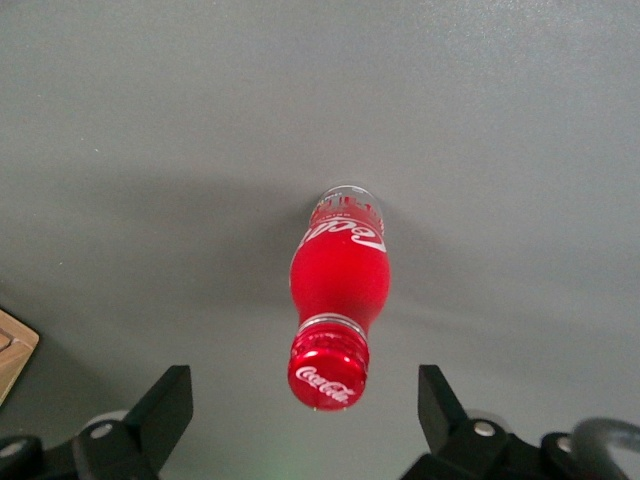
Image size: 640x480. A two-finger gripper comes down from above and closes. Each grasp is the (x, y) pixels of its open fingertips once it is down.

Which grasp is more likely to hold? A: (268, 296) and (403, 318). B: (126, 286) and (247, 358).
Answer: A

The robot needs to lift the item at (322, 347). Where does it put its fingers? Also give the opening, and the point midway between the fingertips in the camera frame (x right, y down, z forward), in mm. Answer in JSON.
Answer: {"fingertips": [[272, 299], [397, 313]], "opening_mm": 47, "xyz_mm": [4, 25, 145]}

